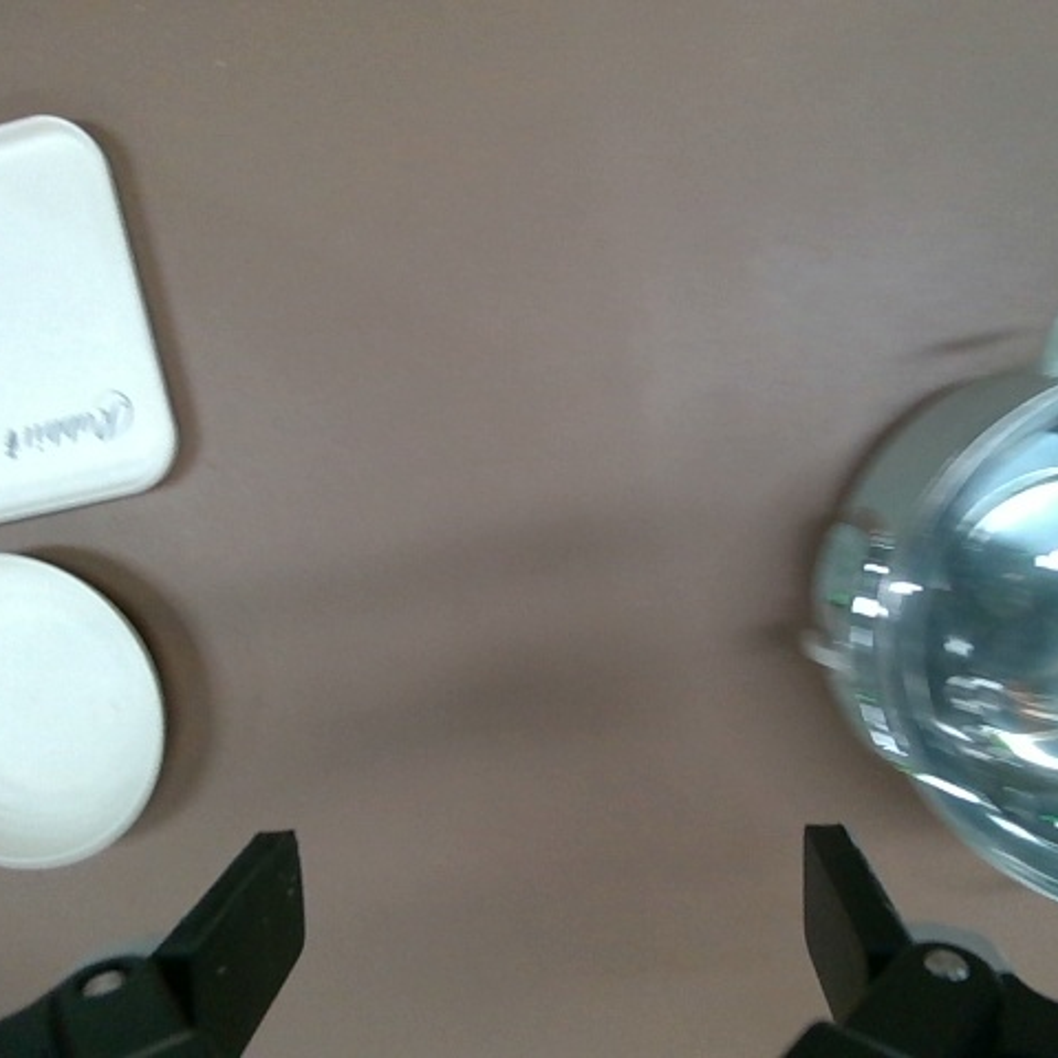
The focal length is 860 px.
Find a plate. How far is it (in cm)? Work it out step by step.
Location: (27, 682)
Endpoints: (31, 560), (31, 867)
Span in pixels = 867 − 560 = 307 px
Physical span ≈ 19.8 cm
Depth = focal length × physical span ÷ span in pixels = 860 × 19.8 ÷ 307 = 55.5 cm
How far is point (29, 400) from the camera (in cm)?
51.2
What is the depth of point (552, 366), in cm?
48.8
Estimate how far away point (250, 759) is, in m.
0.535
